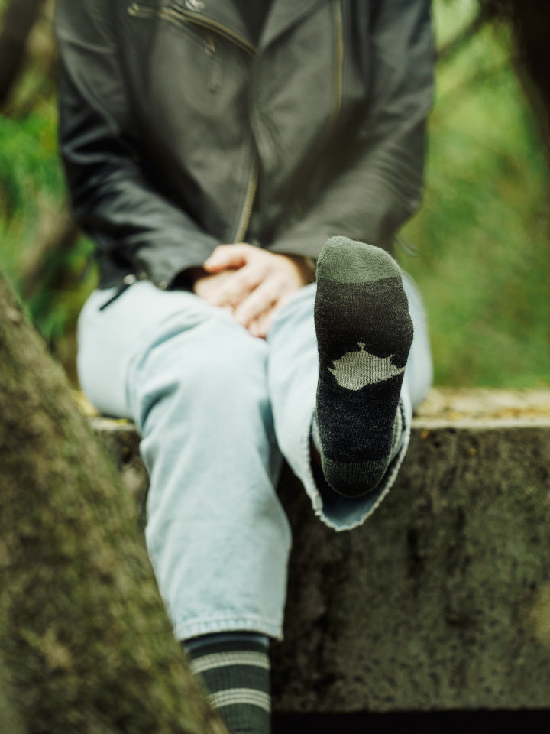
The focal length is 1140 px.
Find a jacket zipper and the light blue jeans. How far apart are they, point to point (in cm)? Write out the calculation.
Jacket zipper: pixel (247, 202), depth ≈ 172.1 cm
Light blue jeans: pixel (221, 440), depth ≈ 136.5 cm
Gap in the image plane ≈ 33.7 cm
Depth gap = 172.1 - 136.5 = 35.6 cm
Total distance = sqrt(gap in the image plane^2 + depth gap^2) = sqrt(33.7^2 + 35.6^2) = 49.0 cm
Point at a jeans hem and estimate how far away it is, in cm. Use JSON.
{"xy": [228, 626], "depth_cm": 129.4}
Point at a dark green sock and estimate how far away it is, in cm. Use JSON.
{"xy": [358, 361], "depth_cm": 119.6}
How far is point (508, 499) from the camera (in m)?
1.717
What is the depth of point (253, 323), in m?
1.559
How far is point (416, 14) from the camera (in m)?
1.749
